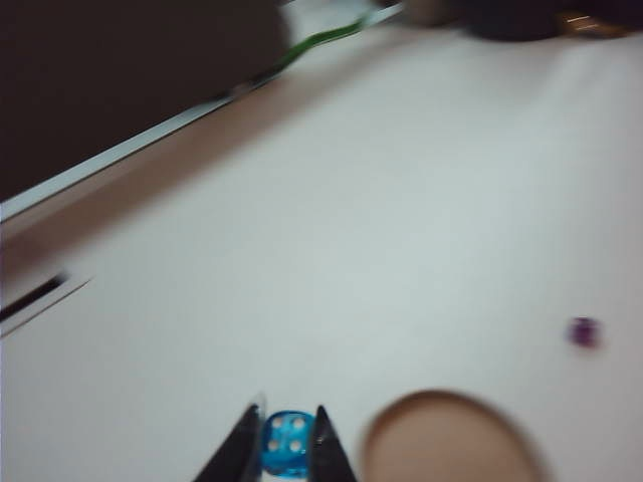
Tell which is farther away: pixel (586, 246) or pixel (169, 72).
pixel (169, 72)

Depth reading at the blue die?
0.107 m

